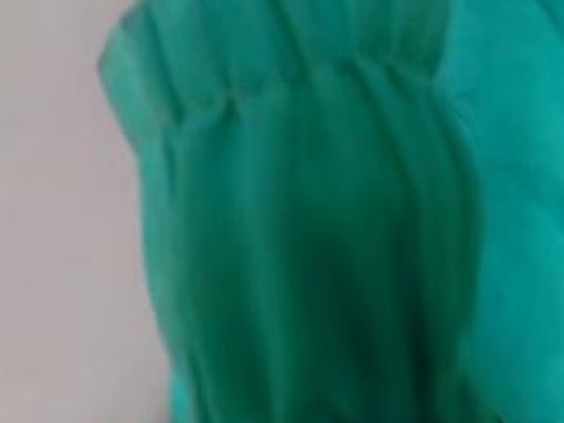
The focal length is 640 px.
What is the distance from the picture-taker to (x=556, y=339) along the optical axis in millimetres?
144

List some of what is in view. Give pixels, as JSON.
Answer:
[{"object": "waistband", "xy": [310, 281]}]

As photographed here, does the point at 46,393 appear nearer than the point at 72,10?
Yes

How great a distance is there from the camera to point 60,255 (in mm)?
239

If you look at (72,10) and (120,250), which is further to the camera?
(72,10)

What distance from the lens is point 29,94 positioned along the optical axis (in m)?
0.28

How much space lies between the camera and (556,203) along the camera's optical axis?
0.16 meters

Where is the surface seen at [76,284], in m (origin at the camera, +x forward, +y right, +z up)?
(0.231, -0.076, -0.027)

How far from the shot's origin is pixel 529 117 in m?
0.17

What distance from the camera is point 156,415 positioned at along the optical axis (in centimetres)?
20.0

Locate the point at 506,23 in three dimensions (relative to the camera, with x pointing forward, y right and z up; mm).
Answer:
(178, 60, 51)

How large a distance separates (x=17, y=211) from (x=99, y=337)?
7.2 cm

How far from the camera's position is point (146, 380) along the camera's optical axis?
0.21 m

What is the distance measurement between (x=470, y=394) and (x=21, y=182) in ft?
0.75

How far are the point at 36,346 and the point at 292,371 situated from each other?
0.18 m

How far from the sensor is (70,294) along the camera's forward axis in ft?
0.76

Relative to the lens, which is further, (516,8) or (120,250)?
(120,250)

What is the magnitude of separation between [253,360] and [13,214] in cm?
21.2
